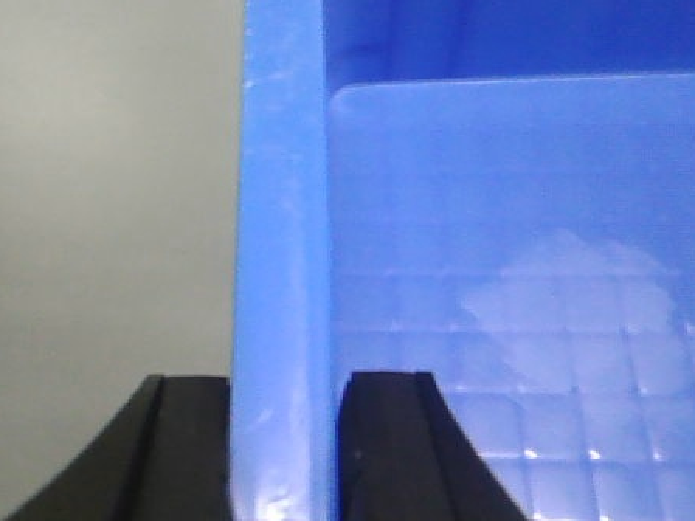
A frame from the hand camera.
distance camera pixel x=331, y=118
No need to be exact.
324 mm
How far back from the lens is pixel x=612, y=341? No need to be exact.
295 mm
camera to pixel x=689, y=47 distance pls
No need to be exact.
320 mm
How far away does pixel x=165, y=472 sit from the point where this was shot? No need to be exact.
98 mm
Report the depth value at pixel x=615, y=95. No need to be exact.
330 mm
